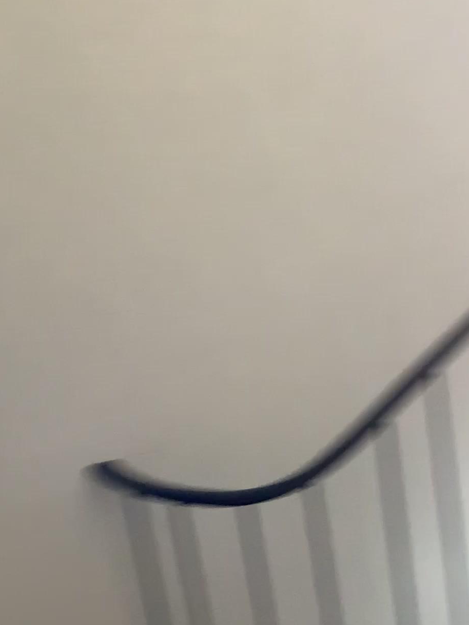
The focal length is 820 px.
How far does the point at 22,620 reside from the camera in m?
1.89

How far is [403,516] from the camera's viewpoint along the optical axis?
7.17 ft

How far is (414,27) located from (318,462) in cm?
106

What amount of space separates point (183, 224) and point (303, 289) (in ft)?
1.10

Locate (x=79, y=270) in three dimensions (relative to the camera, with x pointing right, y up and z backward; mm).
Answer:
(-338, 92, -1815)

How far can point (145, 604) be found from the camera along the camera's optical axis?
6.50 ft

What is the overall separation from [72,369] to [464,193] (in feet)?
3.50

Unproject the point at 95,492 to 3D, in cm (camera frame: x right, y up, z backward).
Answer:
(-32, -42, -190)

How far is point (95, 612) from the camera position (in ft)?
6.38

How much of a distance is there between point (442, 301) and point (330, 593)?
2.73ft

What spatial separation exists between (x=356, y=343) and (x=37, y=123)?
0.91 metres

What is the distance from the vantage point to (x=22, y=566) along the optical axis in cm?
187

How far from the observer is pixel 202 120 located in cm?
185

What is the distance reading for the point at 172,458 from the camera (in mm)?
1949

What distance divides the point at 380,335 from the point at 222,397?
436 mm

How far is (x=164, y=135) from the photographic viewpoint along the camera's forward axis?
1827mm

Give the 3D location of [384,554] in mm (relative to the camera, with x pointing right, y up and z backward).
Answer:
(403, -653, -2171)

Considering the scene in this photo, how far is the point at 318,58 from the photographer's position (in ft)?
6.26
